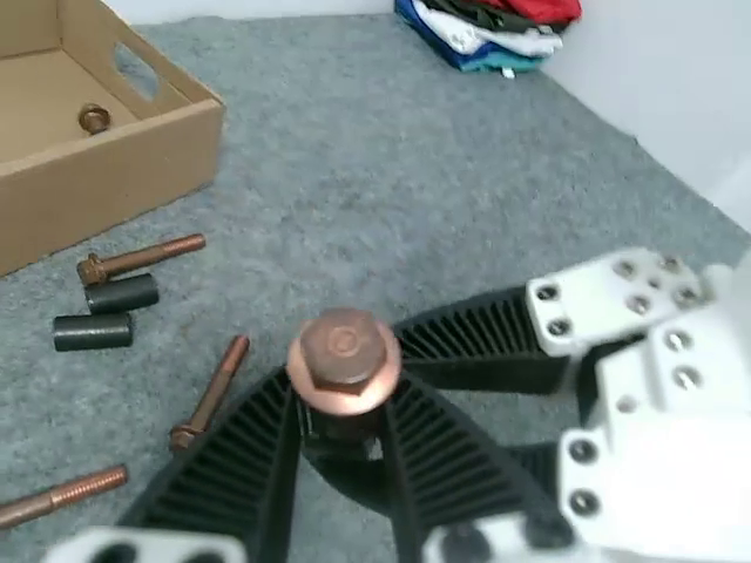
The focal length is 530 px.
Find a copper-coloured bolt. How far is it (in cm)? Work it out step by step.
Pixel: (225, 375)
Edges: (175, 451), (249, 341)
Apparent size = sqrt((249 - 175)**2 + (451 - 341)**2) = 133 px
Actual size ~ 7.1 cm
Distance = focal length * actual size / apparent size = 530 * 7.1 / 133 = 28.3 cm
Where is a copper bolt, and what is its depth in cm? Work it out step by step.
Pixel: (95, 270)
Edges: (77, 272), (200, 249)
Apparent size = sqrt((200 - 77)**2 + (272 - 249)**2) = 125 px
Actual size ~ 7.1 cm
Distance = focal length * actual size / apparent size = 530 * 7.1 / 125 = 30.1 cm
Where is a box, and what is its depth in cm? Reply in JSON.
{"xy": [72, 184], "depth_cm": 27.9}
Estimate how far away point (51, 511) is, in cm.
22.3
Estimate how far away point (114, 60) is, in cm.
38.5
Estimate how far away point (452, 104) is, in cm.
56.5
